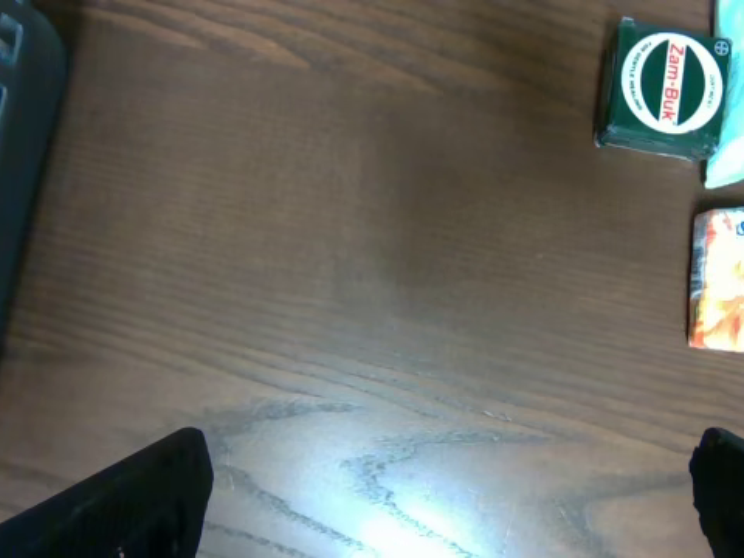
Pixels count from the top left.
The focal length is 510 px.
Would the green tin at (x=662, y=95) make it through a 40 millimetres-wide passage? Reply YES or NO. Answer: NO
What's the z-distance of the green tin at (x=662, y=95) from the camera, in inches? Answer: 10.4 inches
